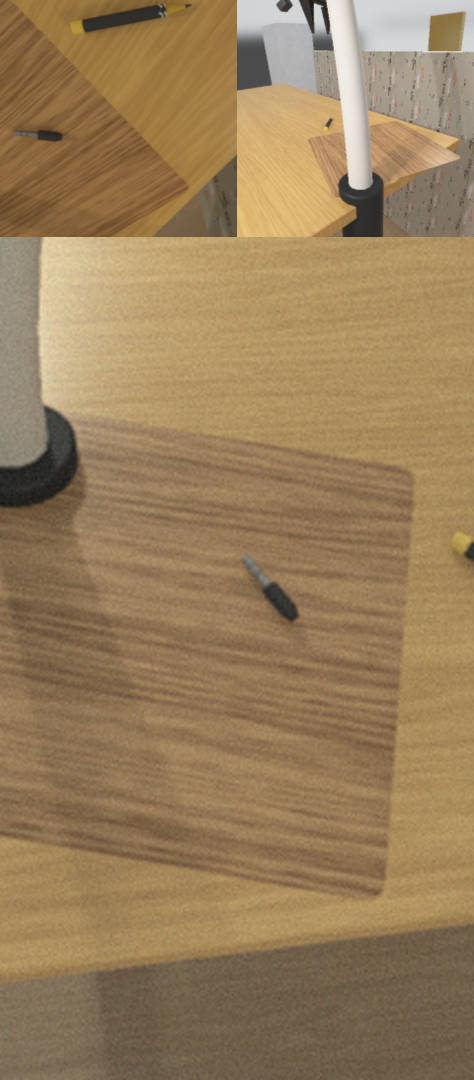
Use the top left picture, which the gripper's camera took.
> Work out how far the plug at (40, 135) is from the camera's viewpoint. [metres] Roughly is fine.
0.45
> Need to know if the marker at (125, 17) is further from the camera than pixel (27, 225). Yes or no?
No.
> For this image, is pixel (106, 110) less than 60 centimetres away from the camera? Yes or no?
Yes.
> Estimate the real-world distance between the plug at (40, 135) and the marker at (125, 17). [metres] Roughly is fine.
0.17
